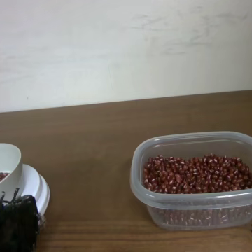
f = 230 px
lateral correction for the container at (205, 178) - right
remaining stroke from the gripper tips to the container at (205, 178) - 0.158 m
